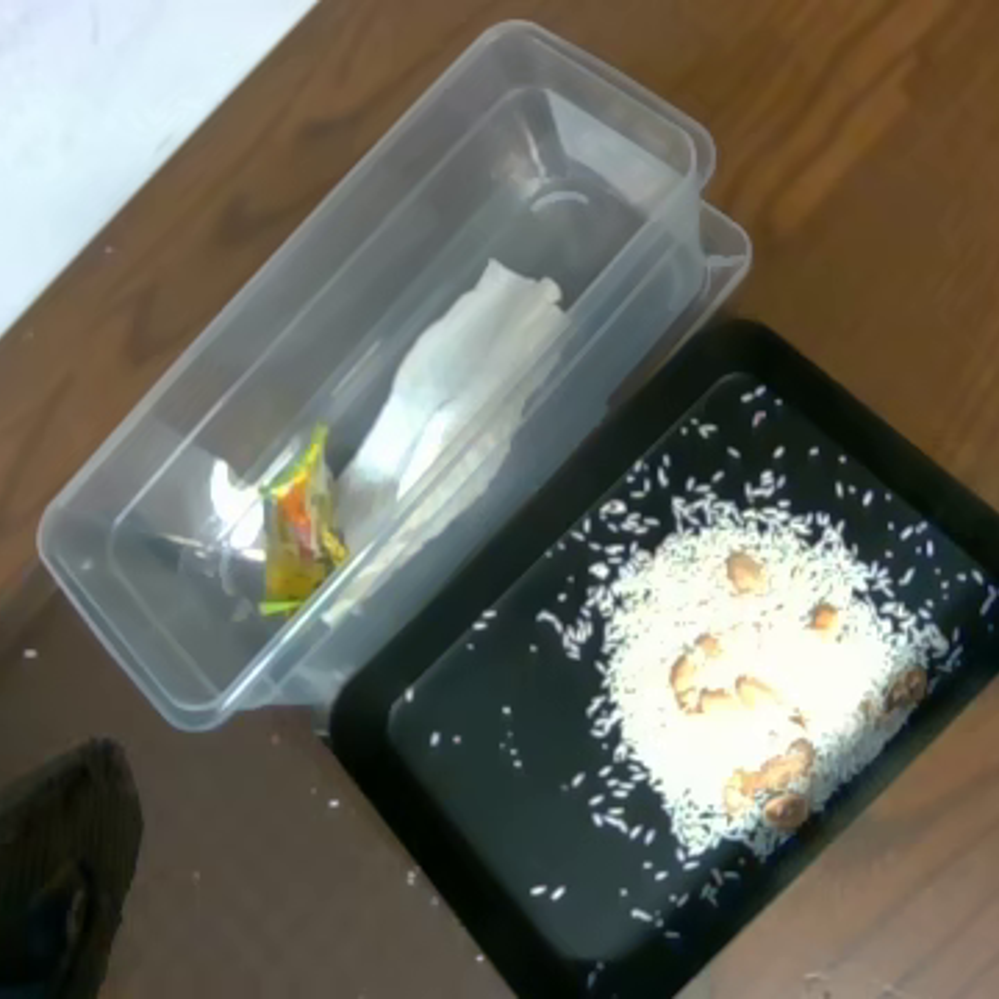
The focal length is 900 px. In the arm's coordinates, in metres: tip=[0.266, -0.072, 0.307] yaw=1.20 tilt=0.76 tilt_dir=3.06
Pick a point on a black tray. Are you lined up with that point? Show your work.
Black tray: at (495, 792)
Going straight down, the gripper lands at: (766, 784)
Gap right in the picture ≈ -0.123 m
Gap up in the picture ≈ -0.005 m
Picture right, in the arm's axes = (cos(yaw), sin(yaw)) = (cos(1.20), sin(1.20)) = (0.362, 0.932)
Picture up, in the arm's axes = (-sin(yaw), cos(yaw)) = (-0.932, 0.362)
Move = gap right * picture right + gap up * picture up = -0.123 * (0.362, 0.932) + (-0.005) * (-0.932, 0.362) = (-0.040, -0.116) m
Target = tip + move = (0.266, -0.072) + (-0.040, -0.116) = (0.226, -0.188) m
Distance to move = sqrt((-0.040)^2 + (-0.116)^2) = 0.123 m
Lined up (within 0.02 m)? 0.123 >= 0.02, so no
